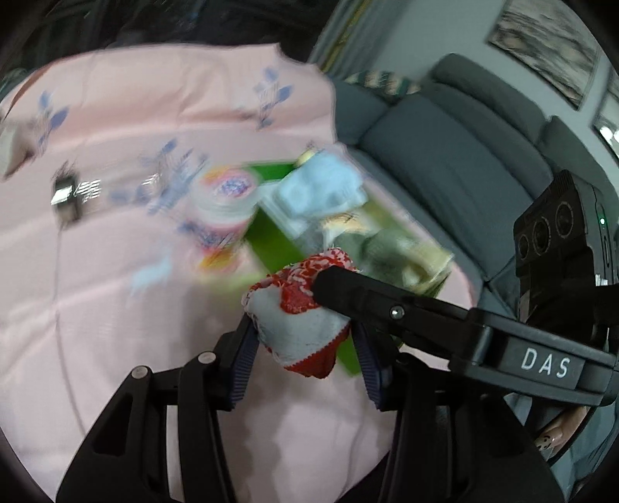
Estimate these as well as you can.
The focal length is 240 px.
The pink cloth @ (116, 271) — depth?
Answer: about 7.6 in
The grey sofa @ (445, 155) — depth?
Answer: about 25.9 in
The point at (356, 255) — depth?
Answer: about 9.9 in
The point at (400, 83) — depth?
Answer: about 32.5 in
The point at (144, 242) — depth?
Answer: about 9.1 in
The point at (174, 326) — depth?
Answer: about 7.5 in
